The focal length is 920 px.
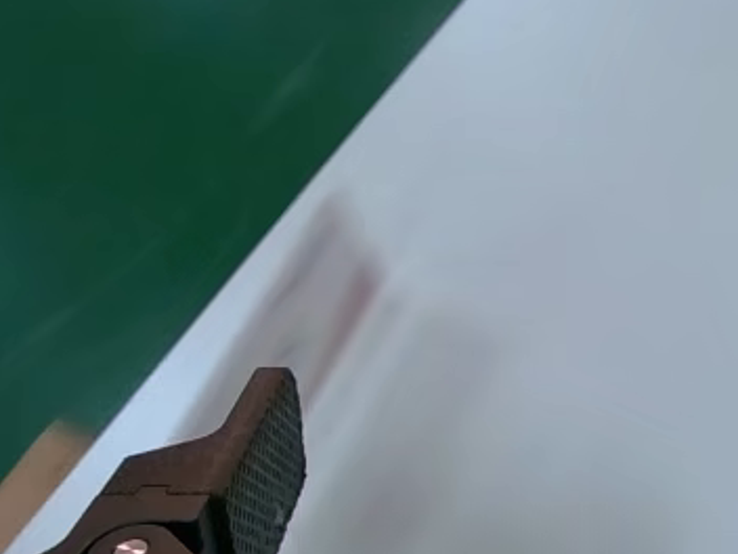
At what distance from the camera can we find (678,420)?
1.434 ft

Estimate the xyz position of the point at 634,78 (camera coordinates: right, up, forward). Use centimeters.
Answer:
(15.0, 11.2, 50.5)

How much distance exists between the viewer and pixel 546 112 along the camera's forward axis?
50.9 cm

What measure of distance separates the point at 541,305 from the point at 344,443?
4.92 inches

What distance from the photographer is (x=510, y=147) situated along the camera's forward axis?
50.6 cm

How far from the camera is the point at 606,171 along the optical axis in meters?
0.49

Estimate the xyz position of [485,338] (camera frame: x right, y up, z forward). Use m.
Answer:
(0.062, -0.033, 0.476)

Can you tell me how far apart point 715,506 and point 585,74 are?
249mm

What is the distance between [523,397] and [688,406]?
3.31 inches

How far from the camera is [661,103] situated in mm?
497

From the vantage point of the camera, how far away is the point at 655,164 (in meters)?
0.49

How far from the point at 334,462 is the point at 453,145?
0.608ft

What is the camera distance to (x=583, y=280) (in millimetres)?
473

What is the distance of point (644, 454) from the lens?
1.430 feet

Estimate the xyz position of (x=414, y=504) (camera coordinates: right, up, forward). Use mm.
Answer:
(24, -114, 451)

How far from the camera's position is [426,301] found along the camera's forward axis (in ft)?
1.61
